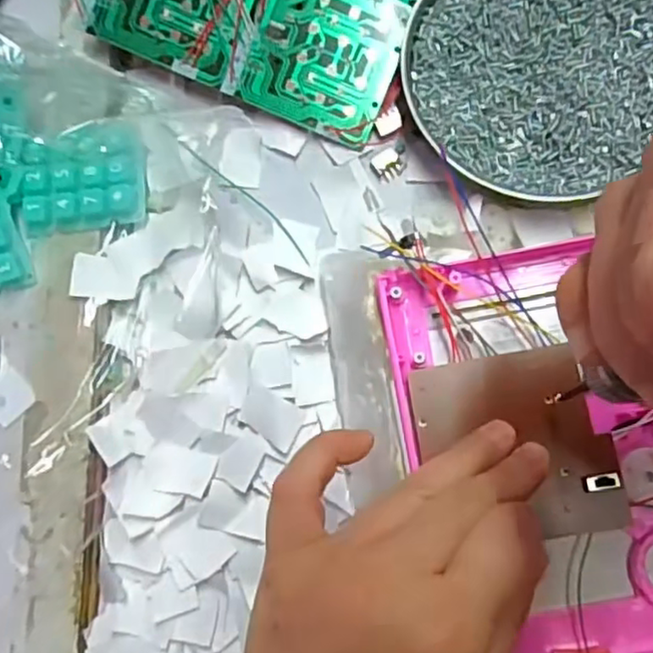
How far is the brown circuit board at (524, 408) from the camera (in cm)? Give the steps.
Endpoints: (421, 459), (593, 431)
Real span: about 6.8 cm
Span in pixels = sqrt((593 - 421)^2 + (459 - 431)^2) = 174 px
Focal length: about 660 px
Depth = focal length * real span / span in pixels = 660 * 6.8 / 174 = 25.8 cm
